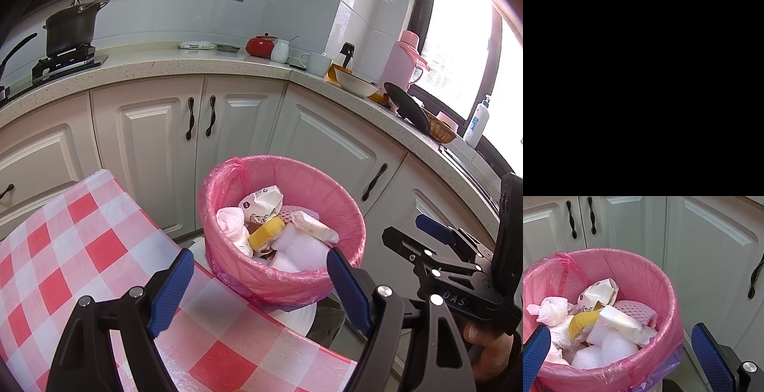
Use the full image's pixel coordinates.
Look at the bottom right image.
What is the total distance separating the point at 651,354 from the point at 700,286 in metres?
0.45

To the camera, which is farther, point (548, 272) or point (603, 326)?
point (548, 272)

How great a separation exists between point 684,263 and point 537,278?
0.50 meters

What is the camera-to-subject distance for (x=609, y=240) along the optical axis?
2.133 feet

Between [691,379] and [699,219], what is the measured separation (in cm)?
59.5

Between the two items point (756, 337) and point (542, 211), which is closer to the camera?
point (756, 337)

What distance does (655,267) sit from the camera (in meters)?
0.29

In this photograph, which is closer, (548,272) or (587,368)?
(587,368)

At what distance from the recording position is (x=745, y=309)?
1.403 feet

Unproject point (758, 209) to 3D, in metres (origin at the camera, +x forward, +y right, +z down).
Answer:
(0.305, 0.226, -0.153)

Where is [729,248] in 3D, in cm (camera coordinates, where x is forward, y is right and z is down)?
(42.4, 20.7, -10.0)

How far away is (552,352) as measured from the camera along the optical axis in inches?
10.34

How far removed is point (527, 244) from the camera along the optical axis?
537mm

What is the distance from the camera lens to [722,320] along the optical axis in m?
0.53

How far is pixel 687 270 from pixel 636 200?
29.1 centimetres

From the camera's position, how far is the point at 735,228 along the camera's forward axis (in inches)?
15.47

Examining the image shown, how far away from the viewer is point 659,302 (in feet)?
1.00
